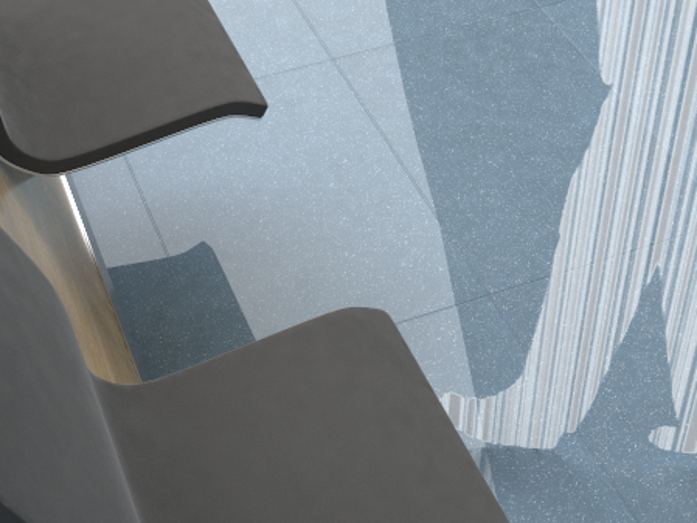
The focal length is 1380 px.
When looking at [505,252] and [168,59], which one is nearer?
[168,59]

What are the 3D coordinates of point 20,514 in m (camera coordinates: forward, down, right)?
(1.09, 0.20, -0.26)

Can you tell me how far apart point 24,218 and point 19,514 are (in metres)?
1.00

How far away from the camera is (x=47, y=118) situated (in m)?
2.17

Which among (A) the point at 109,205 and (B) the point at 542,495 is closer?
(B) the point at 542,495

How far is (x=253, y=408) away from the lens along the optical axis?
1.75 m

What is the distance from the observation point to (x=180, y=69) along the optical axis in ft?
7.27

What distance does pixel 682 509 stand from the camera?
2.11m

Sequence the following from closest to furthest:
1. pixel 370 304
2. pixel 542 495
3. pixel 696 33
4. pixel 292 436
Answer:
pixel 696 33
pixel 292 436
pixel 542 495
pixel 370 304

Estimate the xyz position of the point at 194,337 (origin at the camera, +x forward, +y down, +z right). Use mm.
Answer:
(2353, 129, -262)

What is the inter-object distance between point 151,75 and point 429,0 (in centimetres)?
101

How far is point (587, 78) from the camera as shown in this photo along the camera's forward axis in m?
2.85

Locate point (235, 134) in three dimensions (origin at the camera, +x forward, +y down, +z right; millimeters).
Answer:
(2731, -254, -226)

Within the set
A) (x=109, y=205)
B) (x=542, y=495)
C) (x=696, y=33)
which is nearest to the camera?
(x=696, y=33)

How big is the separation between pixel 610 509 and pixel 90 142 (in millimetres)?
970

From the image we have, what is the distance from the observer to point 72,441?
1.33 m

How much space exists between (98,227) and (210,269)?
243mm

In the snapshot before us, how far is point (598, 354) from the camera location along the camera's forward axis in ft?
6.62

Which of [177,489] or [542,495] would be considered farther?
[542,495]

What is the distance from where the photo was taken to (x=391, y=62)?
114 inches

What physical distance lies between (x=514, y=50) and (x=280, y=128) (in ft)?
1.81

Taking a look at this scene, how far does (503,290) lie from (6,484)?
4.72 feet

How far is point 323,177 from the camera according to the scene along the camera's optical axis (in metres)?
2.64
